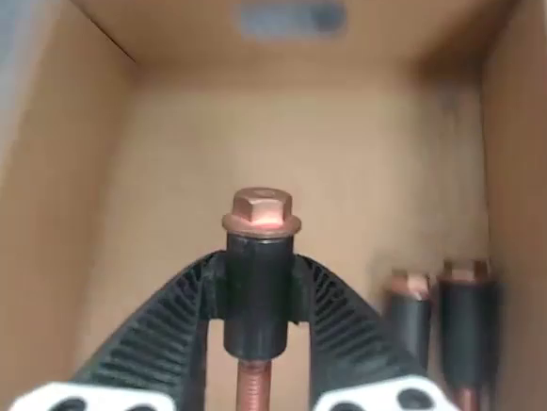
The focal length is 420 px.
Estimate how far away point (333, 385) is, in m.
0.08
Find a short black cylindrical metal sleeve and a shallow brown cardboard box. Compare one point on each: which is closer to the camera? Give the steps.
Short black cylindrical metal sleeve: pixel (258, 264), depth: about 11.3 cm
Shallow brown cardboard box: pixel (419, 135), depth: about 19.4 cm
Comparison: 11.3 < 19.4
Closer: short black cylindrical metal sleeve
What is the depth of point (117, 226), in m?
0.21
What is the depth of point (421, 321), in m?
0.16
